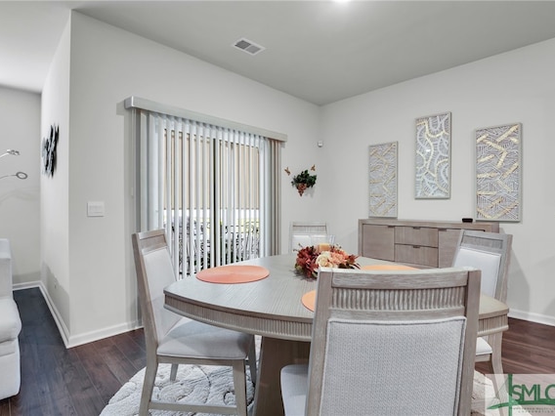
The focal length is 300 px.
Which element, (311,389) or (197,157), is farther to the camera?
(197,157)

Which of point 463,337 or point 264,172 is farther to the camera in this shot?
point 264,172

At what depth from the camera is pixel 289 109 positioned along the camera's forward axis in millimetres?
4300

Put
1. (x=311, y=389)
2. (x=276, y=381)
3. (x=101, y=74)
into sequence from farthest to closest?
(x=101, y=74) > (x=276, y=381) > (x=311, y=389)

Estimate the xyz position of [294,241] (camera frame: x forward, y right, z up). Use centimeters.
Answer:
(274, 15, -31)

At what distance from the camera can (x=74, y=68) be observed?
7.81ft

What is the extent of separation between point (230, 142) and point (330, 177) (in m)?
1.80

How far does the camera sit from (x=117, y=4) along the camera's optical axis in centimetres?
231

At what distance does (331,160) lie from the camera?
4.61 m

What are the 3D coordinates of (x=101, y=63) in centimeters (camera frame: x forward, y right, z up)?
(252, -151, 123)

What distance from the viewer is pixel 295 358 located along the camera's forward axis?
4.89 feet

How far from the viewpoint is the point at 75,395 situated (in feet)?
5.67

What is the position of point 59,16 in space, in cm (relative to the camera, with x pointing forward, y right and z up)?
(244, -181, 159)

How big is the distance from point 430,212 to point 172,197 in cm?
297

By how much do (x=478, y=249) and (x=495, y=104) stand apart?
7.33 feet

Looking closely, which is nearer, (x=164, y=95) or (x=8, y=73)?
(x=164, y=95)

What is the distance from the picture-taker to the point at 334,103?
15.1 ft

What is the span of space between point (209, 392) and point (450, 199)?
3173 mm

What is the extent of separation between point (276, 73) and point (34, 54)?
8.38ft

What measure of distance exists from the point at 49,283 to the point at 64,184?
5.16 feet

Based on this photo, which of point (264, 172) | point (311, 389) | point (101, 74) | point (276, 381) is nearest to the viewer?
point (311, 389)

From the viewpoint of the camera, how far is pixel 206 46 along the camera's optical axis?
2.95 m

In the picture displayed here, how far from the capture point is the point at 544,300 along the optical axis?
2913 mm
